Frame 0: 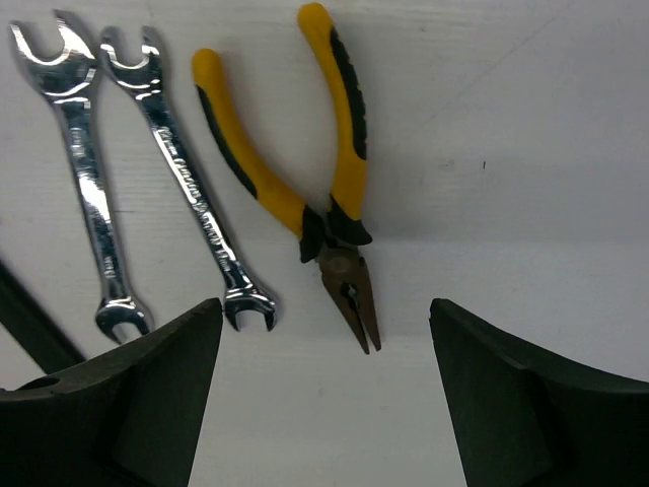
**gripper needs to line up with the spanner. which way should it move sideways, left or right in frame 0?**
Left.

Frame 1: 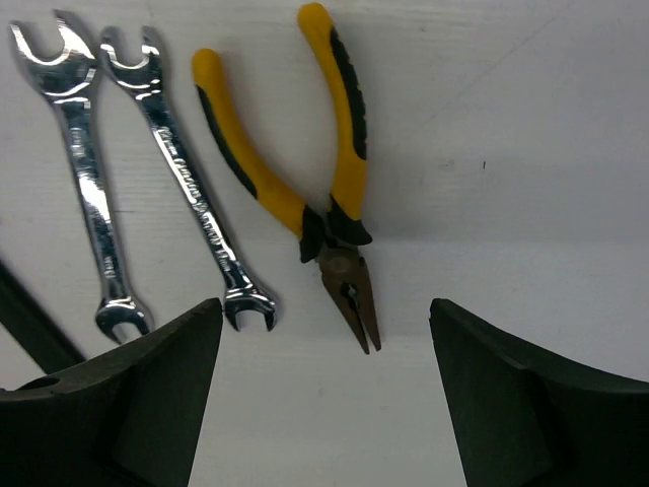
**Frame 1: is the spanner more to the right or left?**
Left.

